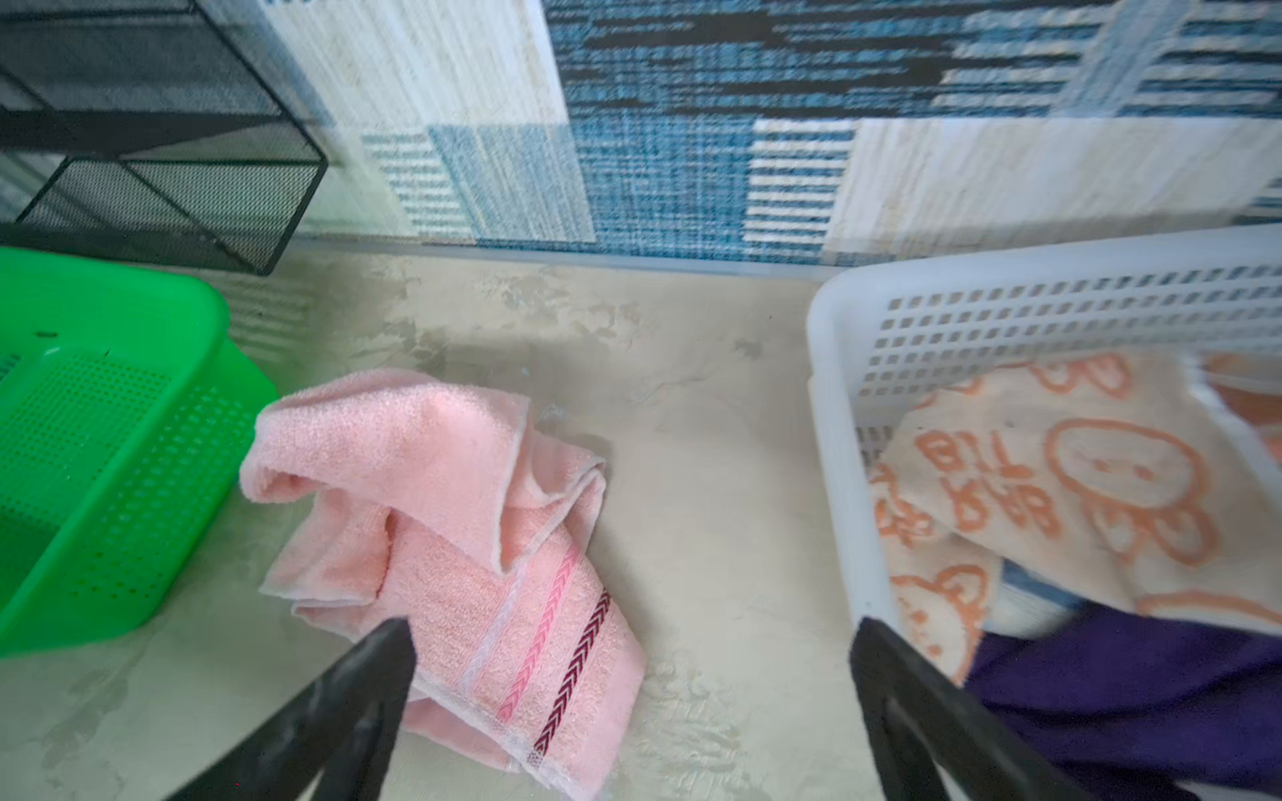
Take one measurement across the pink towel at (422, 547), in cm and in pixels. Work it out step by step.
Physical size ≈ 22.6 cm
Edges: (241, 476), (629, 629)
Size in the image = √((629 − 241)² + (629 − 476)²) = 417 px
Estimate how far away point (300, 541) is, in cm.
31.8
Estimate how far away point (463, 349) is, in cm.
39.6
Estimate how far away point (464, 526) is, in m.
0.270
